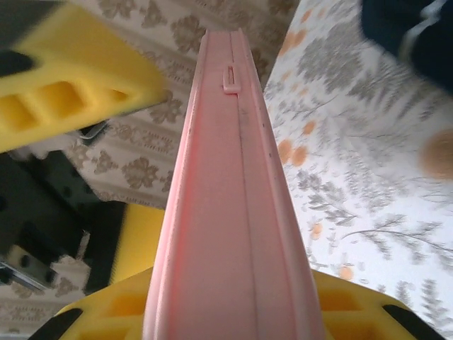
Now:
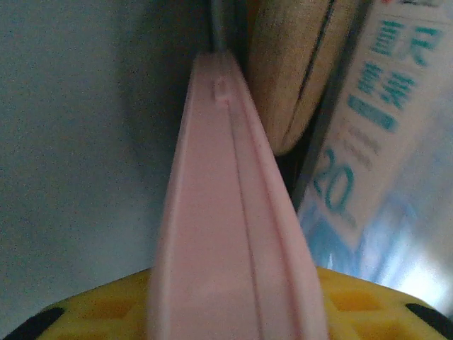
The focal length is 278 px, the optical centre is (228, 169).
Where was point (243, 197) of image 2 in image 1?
moved
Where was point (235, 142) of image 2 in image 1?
moved
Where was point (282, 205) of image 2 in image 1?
moved
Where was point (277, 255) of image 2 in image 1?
moved
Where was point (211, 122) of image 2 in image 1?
moved
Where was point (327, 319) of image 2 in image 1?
on the gripper
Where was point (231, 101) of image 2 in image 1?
moved
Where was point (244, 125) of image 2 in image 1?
moved
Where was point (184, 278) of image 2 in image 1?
moved
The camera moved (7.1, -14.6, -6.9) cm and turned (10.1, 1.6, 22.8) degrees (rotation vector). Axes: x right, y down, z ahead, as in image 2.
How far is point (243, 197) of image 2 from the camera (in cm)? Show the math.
In image 1: it moved, so can't triangulate
Depth ~ 7.6 cm
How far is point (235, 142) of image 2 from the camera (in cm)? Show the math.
In image 1: it moved, so can't triangulate
Depth ~ 9.6 cm
